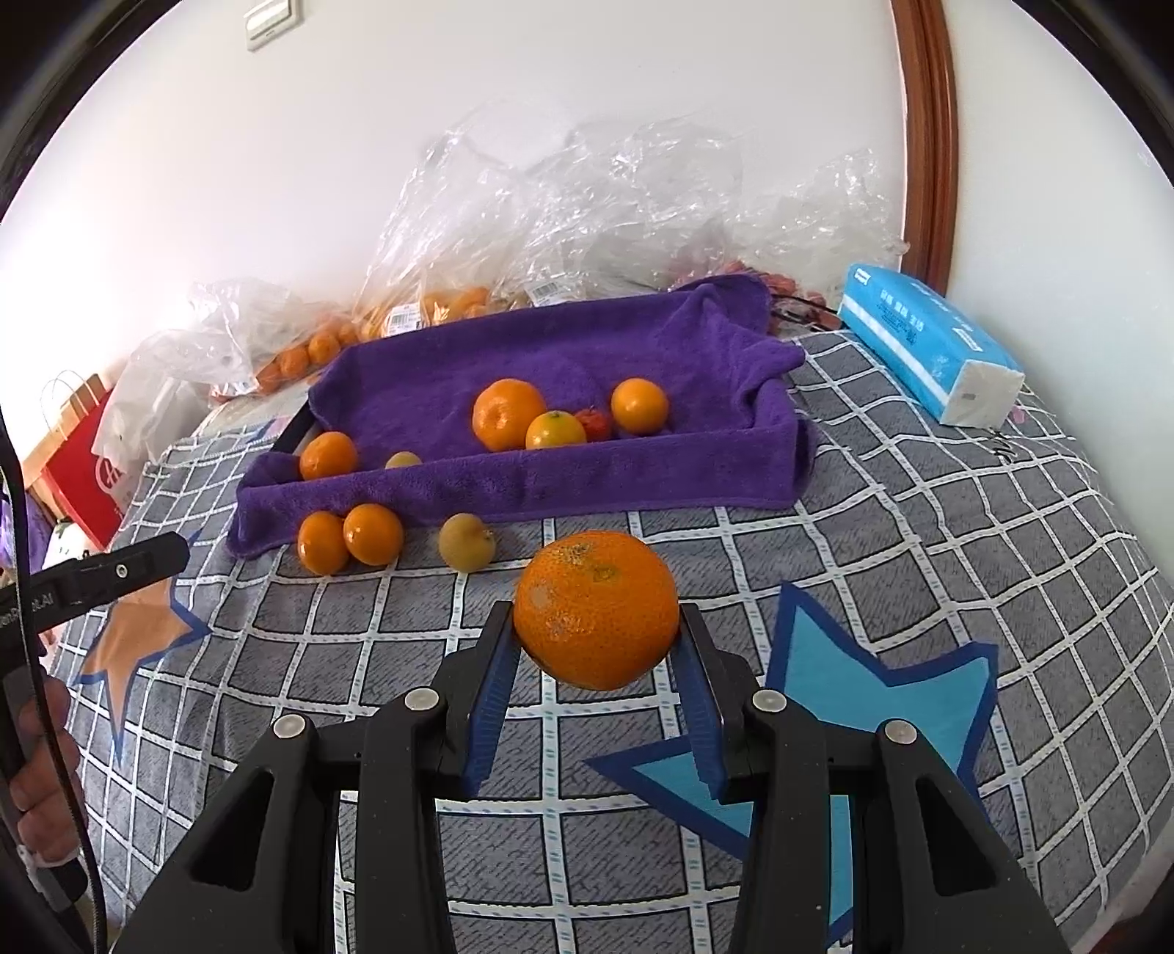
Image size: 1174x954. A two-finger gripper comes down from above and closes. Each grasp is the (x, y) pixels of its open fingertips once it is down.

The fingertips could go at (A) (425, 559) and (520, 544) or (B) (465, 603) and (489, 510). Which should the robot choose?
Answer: A

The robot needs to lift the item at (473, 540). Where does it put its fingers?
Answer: [[423, 575], [517, 530]]

